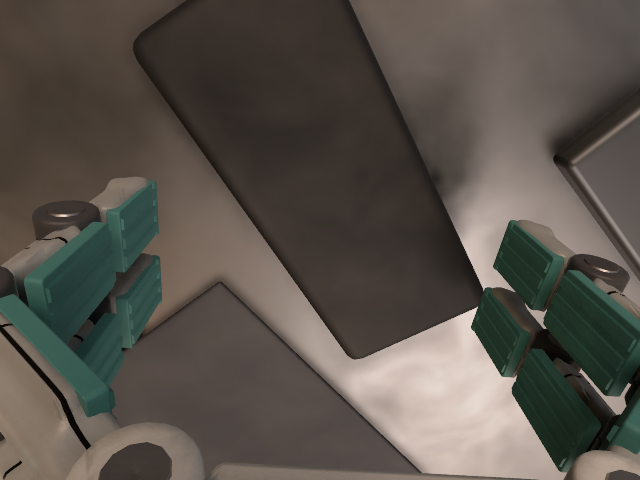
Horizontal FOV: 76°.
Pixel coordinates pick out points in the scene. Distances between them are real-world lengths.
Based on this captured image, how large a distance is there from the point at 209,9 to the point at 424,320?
0.145m

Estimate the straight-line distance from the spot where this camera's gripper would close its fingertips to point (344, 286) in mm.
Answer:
28

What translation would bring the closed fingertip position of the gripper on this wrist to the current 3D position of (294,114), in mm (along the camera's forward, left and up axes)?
(-8, 12, 51)

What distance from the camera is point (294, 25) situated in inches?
5.07

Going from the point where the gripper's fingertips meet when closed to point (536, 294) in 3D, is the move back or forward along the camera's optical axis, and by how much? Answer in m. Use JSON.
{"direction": "back", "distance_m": 0.023}

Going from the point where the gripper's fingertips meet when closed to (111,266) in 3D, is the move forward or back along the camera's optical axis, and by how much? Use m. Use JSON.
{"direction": "back", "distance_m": 0.041}

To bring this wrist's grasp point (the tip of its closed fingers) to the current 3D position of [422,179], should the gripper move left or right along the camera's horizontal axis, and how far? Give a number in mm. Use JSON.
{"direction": "right", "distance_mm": 35}

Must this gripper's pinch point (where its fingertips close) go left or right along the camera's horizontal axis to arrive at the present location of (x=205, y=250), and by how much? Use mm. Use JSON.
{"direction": "left", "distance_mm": 53}

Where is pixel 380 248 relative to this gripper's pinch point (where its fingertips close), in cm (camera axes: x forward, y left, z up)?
(1.6, -2.1, 0.4)

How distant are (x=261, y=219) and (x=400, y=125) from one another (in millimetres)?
62

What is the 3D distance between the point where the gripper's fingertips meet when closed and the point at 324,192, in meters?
0.026

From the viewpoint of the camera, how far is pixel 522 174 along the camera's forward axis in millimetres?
166

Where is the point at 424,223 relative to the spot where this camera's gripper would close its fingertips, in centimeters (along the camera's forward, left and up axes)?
(1.2, -3.7, 1.4)

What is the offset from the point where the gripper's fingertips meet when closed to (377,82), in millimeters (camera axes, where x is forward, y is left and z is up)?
(-11, -16, 60)

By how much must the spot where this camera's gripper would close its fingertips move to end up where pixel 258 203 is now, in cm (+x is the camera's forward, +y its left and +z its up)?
(0.6, 2.7, 2.1)

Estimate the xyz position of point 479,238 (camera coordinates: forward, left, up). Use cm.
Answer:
(17.9, -7.0, 0.1)

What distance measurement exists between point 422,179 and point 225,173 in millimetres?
73

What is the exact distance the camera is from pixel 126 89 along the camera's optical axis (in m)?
0.148

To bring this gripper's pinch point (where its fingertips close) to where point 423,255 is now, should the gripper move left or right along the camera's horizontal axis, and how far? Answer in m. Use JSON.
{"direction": "right", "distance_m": 0.039}

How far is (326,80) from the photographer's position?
136 mm
